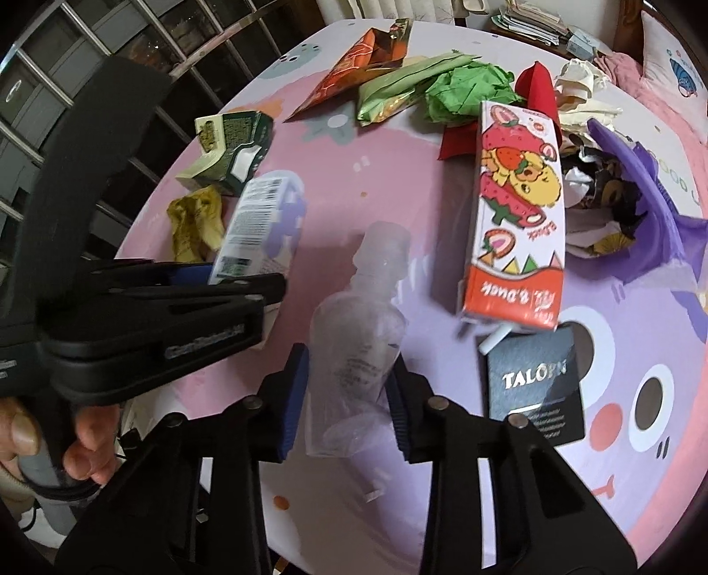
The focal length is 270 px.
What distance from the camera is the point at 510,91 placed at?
5.46 inches

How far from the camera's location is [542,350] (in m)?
0.124

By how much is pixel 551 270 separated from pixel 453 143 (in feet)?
0.432

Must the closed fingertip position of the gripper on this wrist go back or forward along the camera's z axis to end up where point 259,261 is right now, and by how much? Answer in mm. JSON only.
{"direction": "forward", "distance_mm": 29}

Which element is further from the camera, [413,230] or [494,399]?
[413,230]

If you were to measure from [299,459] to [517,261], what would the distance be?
17.2cm

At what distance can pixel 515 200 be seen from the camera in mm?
118

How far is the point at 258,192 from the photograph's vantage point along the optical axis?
0.591 ft

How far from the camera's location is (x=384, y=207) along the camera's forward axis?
19.1 centimetres

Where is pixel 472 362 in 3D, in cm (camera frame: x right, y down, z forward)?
(7.4, 4.9, 14.2)

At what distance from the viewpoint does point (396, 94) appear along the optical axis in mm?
191

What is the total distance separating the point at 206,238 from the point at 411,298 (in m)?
0.151

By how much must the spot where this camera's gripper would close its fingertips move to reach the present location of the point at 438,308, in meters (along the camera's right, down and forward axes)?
(0.055, -0.019, 0.029)

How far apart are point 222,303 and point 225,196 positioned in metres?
0.183

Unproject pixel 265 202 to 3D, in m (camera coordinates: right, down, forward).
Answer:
(-0.054, -0.052, 0.175)

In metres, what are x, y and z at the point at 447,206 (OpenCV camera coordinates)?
(0.072, -0.051, 0.178)

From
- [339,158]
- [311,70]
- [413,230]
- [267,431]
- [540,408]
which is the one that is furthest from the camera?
[311,70]

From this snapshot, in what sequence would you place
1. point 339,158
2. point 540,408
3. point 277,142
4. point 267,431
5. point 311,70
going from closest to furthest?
point 267,431 → point 540,408 → point 339,158 → point 277,142 → point 311,70

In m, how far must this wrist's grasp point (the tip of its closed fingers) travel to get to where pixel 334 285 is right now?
0.061

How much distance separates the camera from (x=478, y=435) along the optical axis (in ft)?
0.197

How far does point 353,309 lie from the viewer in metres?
0.113

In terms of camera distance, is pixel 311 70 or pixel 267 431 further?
pixel 311 70

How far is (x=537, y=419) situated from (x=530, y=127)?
174mm

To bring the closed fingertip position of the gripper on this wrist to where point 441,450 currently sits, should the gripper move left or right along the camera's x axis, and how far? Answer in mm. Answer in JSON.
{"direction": "right", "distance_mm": 24}

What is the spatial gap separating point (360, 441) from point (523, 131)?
0.191m

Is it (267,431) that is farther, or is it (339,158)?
(339,158)

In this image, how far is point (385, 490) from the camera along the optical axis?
12.8cm
